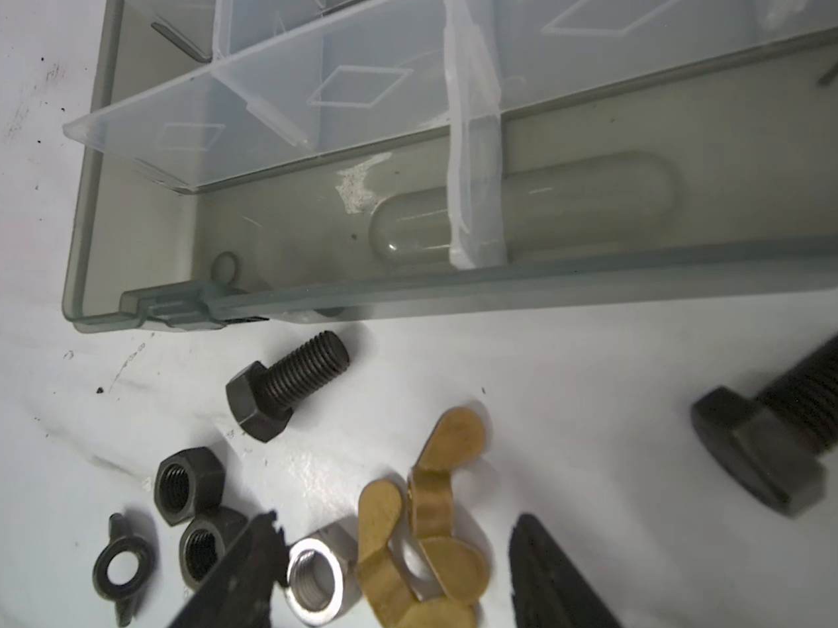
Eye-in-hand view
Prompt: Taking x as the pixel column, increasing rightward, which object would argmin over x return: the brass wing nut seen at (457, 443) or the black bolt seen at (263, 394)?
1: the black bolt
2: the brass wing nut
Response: 1

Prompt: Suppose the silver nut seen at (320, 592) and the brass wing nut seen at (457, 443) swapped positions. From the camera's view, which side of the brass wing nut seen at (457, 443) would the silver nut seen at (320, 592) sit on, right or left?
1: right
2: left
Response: 1

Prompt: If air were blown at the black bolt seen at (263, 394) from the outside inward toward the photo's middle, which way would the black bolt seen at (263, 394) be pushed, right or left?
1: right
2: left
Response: 1

